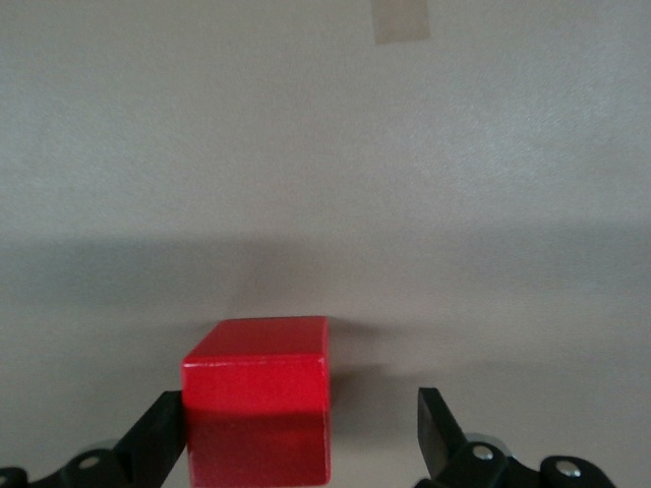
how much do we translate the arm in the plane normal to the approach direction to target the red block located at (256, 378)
The planar move that aligns the end effector with the red block located at (256, 378) is 1.4 centimeters left and 2.1 centimeters up.

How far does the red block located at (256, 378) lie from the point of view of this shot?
Measured from the camera, the red block located at (256, 378) is 13.2 centimeters away.

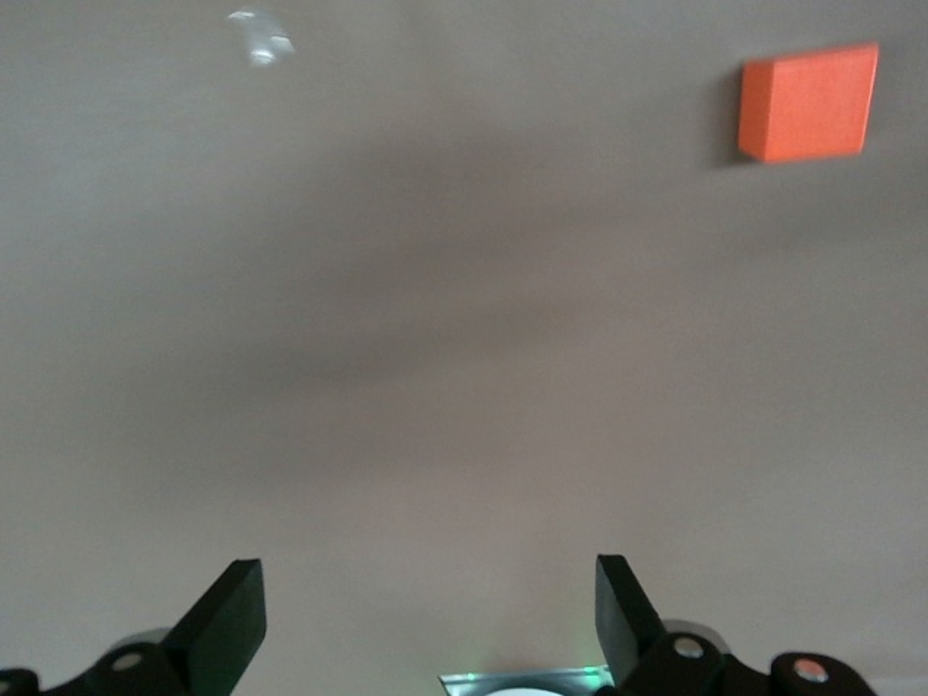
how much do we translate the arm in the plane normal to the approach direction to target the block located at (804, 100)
The planar move that aligns the end effector with the block located at (804, 100) is 18.1 centimeters right and 18.0 centimeters up.

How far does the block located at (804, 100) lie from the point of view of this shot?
Measured from the camera, the block located at (804, 100) is 28.3 centimeters away.

